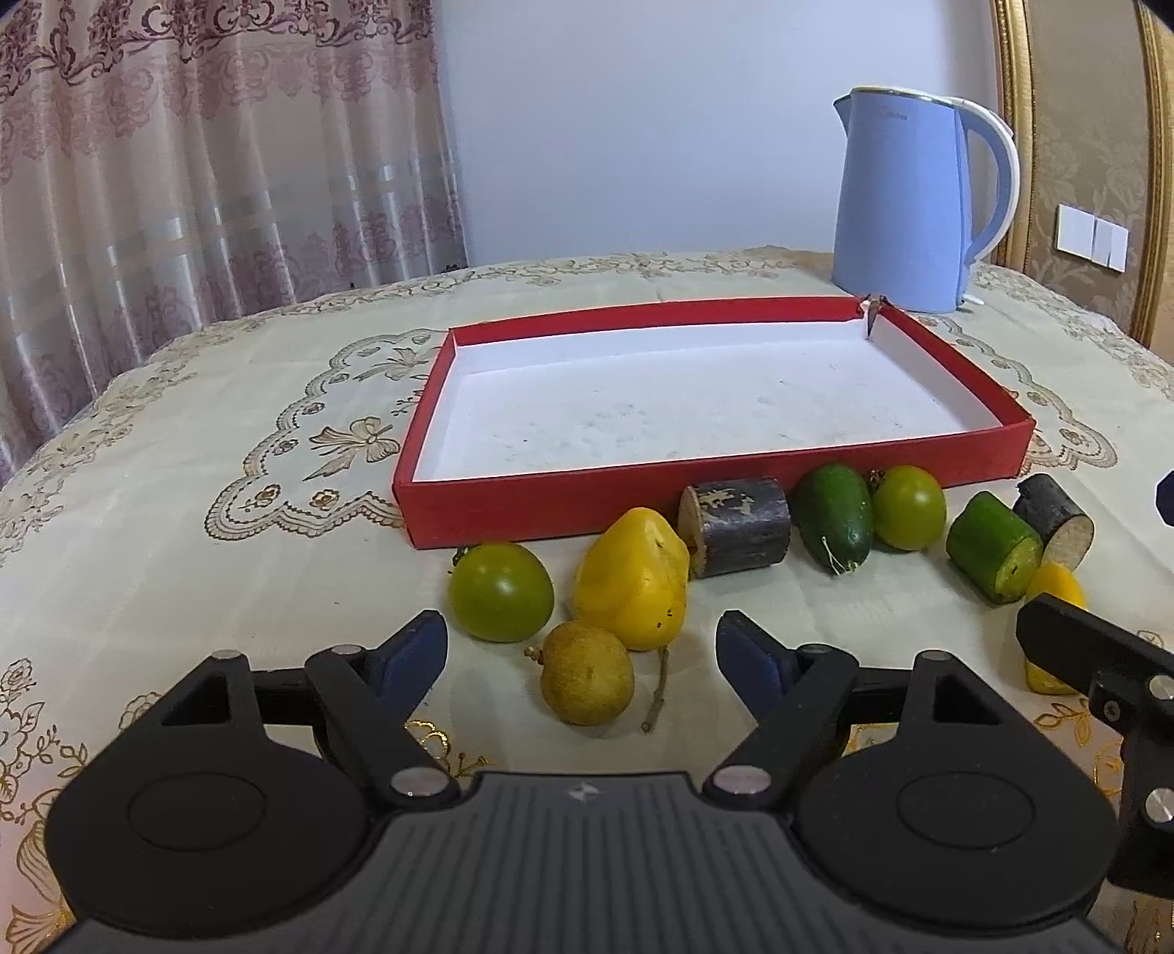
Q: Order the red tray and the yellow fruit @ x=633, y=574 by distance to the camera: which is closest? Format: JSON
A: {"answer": "yellow fruit"}
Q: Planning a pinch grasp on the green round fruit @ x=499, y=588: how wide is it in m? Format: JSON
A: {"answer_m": 0.03}
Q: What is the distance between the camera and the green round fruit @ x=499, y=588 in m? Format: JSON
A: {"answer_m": 0.17}
